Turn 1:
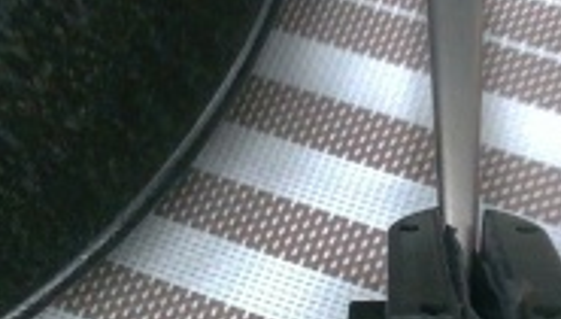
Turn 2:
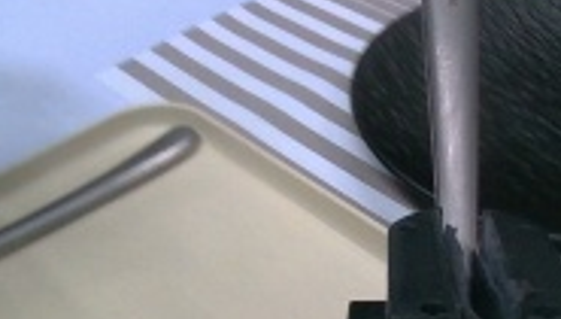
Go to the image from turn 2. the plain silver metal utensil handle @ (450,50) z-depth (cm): 10
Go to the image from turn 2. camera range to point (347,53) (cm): 39
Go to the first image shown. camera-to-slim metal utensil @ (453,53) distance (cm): 10
